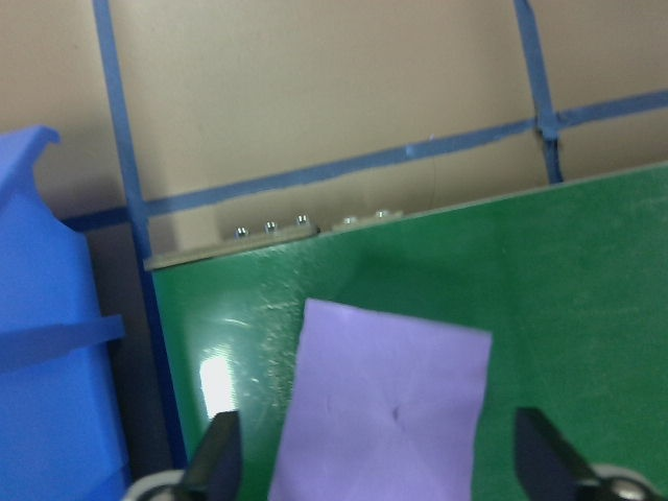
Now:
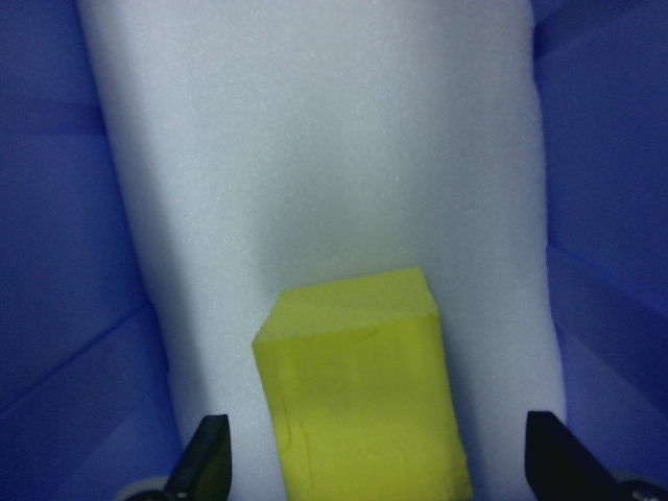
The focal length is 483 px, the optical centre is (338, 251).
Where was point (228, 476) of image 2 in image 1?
on the gripper
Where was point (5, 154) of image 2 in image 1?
out of view
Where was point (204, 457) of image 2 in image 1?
on the gripper
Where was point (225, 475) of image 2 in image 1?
on the gripper
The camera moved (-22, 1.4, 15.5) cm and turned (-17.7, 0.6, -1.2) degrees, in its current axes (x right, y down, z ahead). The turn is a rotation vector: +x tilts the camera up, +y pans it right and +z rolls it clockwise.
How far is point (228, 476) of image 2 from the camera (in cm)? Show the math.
Match in image 1: it moves with the camera, so can't triangulate
Depth ≈ 13.8 cm
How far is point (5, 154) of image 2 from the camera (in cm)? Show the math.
Match in image 1: out of view, so can't triangulate
Depth ≈ 14.5 cm
